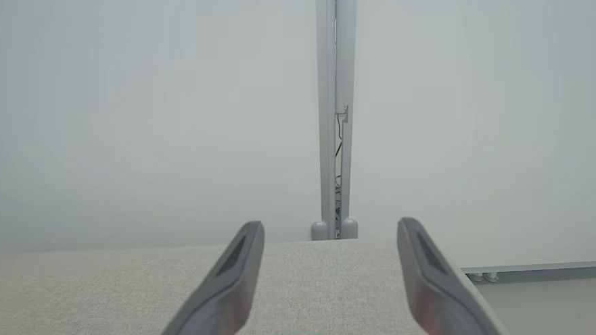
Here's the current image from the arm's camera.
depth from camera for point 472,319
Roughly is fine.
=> About 7 centimetres
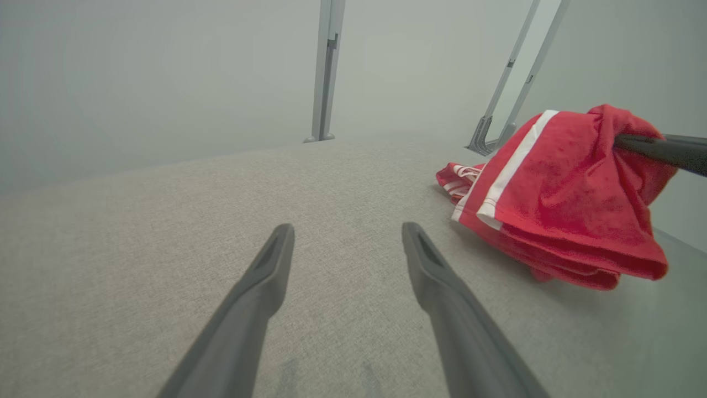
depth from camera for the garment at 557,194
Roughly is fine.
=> About 24 centimetres
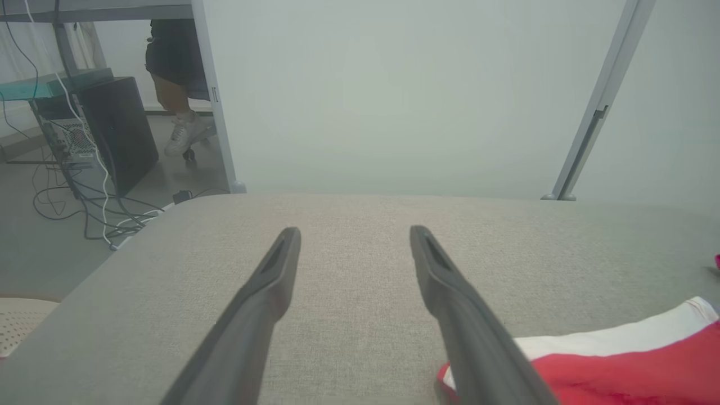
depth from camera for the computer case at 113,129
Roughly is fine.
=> About 115 centimetres
